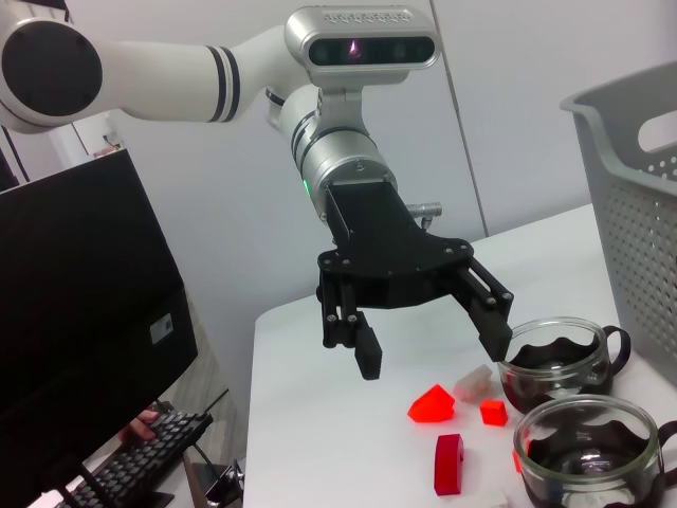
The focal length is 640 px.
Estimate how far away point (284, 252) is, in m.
0.821
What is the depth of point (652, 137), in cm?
80.3
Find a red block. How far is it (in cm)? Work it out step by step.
Pixel: (433, 402)
Edge pixels: (419, 423), (448, 394)
Apparent size = sqrt((448 - 419)**2 + (423 - 394)**2) = 41 px
Real size ~ 3.3 cm
Distance = focal length * real size / apparent size = 640 * 3.3 / 41 = 51.5 cm
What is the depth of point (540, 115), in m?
0.782
